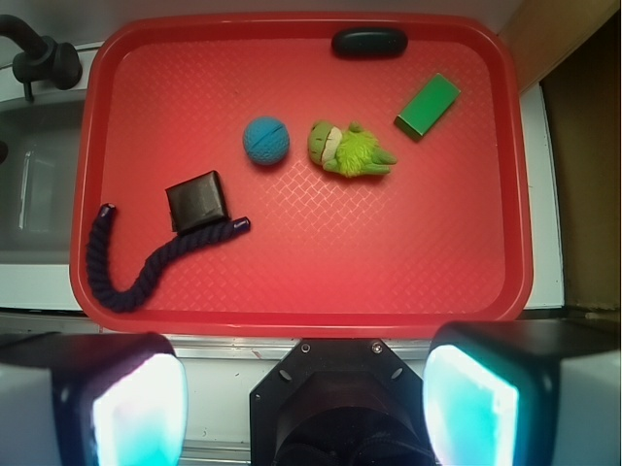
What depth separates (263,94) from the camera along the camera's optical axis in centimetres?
31.3

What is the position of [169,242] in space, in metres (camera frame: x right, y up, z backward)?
(-0.116, -0.004, -0.295)

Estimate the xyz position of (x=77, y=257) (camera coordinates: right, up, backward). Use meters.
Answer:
(-0.204, -0.019, -0.290)

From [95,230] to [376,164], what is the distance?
0.870ft

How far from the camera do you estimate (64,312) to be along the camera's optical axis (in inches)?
12.17

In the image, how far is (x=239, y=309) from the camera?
29.4 centimetres

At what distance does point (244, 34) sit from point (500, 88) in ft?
0.858

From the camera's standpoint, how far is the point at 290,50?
317mm

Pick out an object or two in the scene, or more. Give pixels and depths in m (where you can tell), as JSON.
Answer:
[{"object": "navy twisted rope", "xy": [150, 277]}, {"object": "plush toy", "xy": [347, 149], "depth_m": 0.279}, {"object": "green block", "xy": [428, 104], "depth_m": 0.298}, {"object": "blue ball", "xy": [266, 140], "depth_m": 0.279}, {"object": "tray", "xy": [522, 195], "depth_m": 0.285}, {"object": "dark navy oval pebble", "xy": [369, 42], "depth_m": 0.299}]

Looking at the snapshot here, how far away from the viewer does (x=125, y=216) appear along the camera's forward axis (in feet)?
1.000

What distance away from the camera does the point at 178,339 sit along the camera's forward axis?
0.295 meters

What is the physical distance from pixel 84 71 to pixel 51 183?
0.412 feet

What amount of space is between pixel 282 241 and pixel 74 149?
24.1cm

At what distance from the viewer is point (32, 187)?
0.320 meters

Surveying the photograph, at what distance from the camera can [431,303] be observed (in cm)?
29.2
